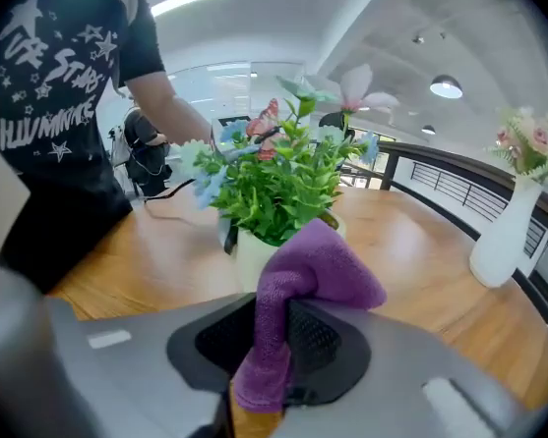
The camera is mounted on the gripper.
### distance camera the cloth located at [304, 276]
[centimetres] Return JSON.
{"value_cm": 10}

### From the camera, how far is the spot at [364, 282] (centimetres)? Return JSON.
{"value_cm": 9}

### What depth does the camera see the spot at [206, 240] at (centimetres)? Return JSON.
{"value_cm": 24}

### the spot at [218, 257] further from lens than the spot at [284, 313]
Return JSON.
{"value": true}

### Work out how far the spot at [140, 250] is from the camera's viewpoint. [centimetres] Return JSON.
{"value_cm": 20}

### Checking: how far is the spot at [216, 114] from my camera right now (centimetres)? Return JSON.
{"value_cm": 240}

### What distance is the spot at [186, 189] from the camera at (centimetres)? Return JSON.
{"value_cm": 49}

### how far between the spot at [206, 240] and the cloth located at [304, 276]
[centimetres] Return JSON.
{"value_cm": 20}

